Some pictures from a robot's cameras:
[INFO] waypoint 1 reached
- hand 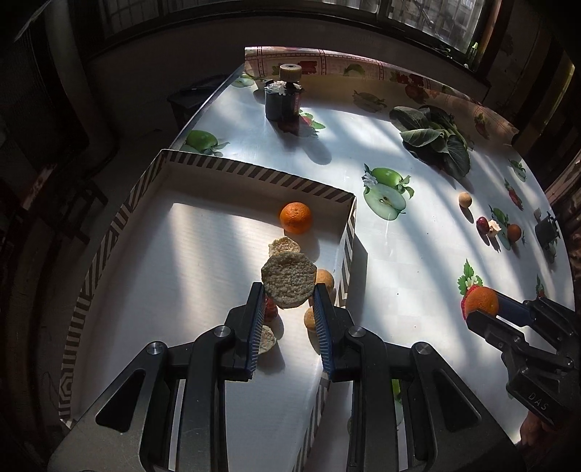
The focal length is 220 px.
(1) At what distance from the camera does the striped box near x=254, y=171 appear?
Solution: Approx. 22.1 cm.
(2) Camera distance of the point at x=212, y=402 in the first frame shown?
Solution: Approx. 4.6 cm.
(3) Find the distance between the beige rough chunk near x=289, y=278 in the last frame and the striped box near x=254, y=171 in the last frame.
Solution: Approx. 14.4 cm.
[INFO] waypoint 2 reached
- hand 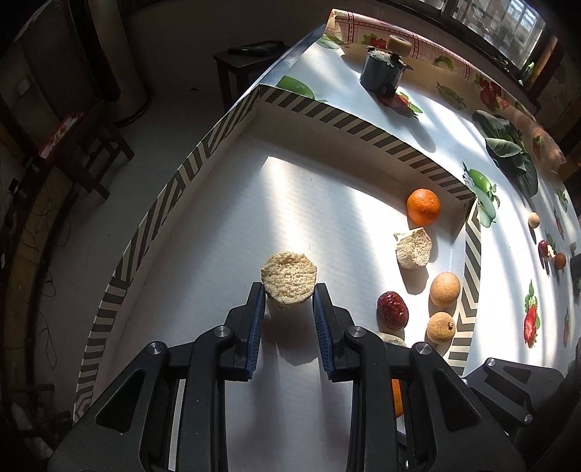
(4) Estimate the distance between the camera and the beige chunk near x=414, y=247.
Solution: Approx. 14.3 cm.
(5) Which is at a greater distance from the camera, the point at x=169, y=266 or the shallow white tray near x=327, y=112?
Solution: The shallow white tray near x=327, y=112.
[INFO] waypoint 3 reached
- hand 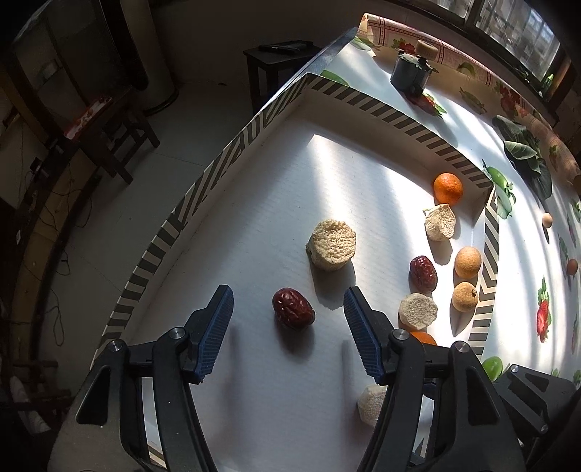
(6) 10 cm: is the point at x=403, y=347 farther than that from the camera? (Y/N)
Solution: N.
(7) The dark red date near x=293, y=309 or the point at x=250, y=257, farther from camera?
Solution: The point at x=250, y=257.
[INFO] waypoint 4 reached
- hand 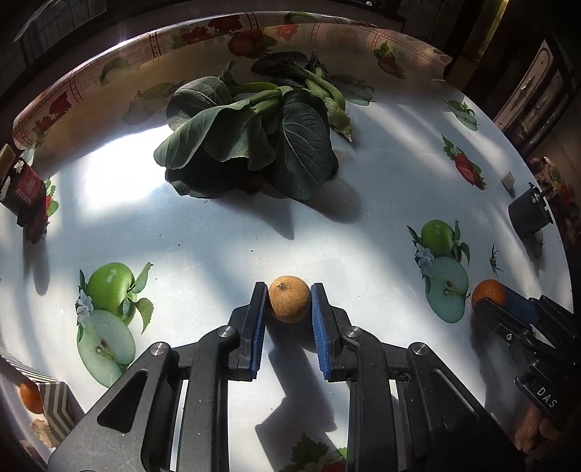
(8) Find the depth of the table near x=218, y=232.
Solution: Approx. 14.4 cm.
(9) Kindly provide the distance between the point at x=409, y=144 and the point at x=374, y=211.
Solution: Approx. 12.0 cm.
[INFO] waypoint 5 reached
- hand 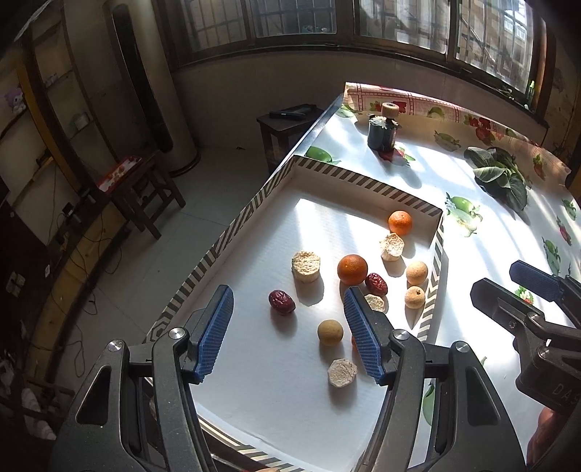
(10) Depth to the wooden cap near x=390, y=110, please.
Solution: Approx. 32.1 cm.
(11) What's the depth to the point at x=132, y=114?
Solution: Approx. 116.8 cm.
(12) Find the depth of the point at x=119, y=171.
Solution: Approx. 100.8 cm.
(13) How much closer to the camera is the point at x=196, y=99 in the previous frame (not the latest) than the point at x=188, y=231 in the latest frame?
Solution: 113.7 cm.
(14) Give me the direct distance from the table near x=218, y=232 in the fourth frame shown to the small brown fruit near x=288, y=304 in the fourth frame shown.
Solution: Approx. 6.9 cm.
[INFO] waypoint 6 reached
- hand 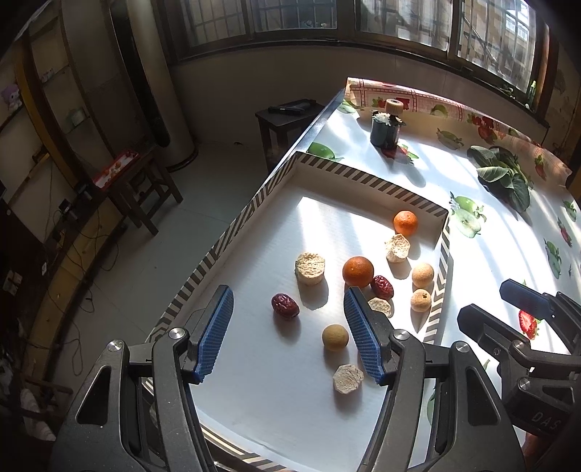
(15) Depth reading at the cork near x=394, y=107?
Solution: Approx. 30.9 cm.
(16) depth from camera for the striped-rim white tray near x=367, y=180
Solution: Approx. 26.9 cm.
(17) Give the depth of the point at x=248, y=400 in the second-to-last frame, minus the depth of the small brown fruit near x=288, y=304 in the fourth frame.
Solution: 5.6 cm.
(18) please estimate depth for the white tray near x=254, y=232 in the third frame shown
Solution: Approx. 15.0 cm.
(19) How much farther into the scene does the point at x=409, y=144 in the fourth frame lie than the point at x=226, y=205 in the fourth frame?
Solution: Approx. 5.8 cm.
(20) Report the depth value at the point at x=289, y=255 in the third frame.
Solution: Approx. 14.8 cm.
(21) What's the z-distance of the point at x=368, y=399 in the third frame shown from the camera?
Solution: Approx. 10.5 cm.
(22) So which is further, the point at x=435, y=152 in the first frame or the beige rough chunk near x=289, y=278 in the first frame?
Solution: The point at x=435, y=152 in the first frame.
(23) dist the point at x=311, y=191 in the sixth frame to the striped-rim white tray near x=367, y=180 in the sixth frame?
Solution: Approx. 7.6 cm.
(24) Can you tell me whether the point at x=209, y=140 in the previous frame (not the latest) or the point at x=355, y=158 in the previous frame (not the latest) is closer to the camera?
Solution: The point at x=355, y=158 in the previous frame (not the latest).
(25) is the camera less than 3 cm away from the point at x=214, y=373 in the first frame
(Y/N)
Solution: N.
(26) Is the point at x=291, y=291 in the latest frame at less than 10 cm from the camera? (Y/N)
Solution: N.
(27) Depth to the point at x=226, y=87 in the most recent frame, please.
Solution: Approx. 129.7 cm.
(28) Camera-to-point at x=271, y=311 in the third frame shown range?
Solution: Approx. 13.5 cm.
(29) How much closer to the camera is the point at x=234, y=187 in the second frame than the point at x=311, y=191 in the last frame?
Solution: 13.7 cm.
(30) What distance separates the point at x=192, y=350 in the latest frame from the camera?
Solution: Approx. 6.9 cm.
